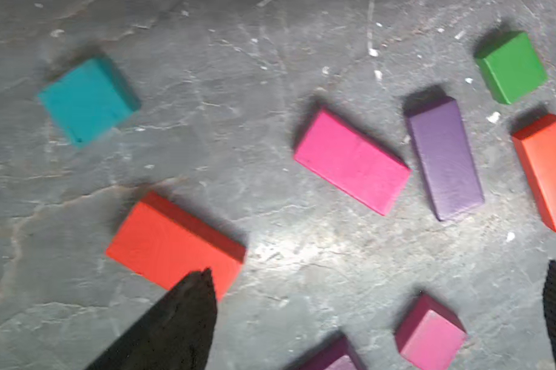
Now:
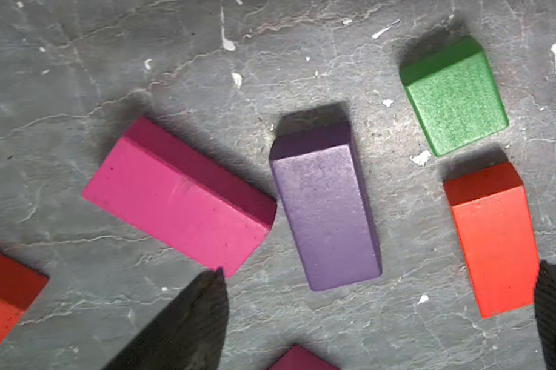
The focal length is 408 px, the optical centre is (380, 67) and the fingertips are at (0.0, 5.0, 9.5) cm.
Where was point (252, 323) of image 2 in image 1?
[390, 275]
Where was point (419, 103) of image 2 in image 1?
[493, 71]
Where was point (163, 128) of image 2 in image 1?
[333, 113]
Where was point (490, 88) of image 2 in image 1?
[532, 59]
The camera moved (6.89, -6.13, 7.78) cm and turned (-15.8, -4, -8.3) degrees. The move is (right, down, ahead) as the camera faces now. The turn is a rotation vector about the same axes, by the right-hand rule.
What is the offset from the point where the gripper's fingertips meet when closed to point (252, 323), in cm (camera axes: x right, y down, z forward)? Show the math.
In image 1: (390, 275)
Lens distortion: small
Corrected for the turn = (390, 275) rotated by (15.8, 4, 8.3) degrees = (397, 150)
Parallax in y = 150 - 323 = -173 px
Pixels from centre = 150 - 67 = 83 px
Depth = (focal length * move down - pixels from centre * move ahead) / parallax = (408 * (-6.13) - 83 * 7.78) / (-173) = (-2501.04 - 645.74) / (-173) = -3146.78 / (-173) = 18.2 cm
Right of the camera ≈ -5.7 cm
Down from the camera ≈ 10.7 cm
From the fingertips = (right, down, depth) - fingertips = (-5.7, 10.7, 18.2) - (0.0, 5.0, 9.5) = (-5.7, 5.7, 8.7) cm
Would closing now pinch that exact spot? no
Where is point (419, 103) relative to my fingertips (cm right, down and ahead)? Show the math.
In image 1: (493, 71)
Lens distortion: small
Corrected for the turn = (493, 71) rotated by (15.8, 4, 8.3) degrees = (535, -25)
Parallax in y = -25 - 103 = -128 px
Pixels from centre = -25 - 67 = -92 px
Depth = (focal length * move down - pixels from centre * move ahead) / parallax = (408 * (-6.13) - (-92) * 7.78) / (-128) = (-2501.04 - (-715.76)) / (-128) = -1785.28 / (-128) = 13.9 cm
Right of the camera = (x - centre x) * depth / focal length = (419 - 380) * 13.9 / 408 = 1.3 cm
Down from the camera = (y - centre y) * depth / focal length = (103 - 67) * 13.9 / 408 = 1.2 cm
From the fingertips = (right, down, depth) - fingertips = (1.3, 1.2, 13.9) - (0.0, 5.0, 9.5) = (1.3, -3.8, 4.4) cm
Would closing now pinch that exact spot? no
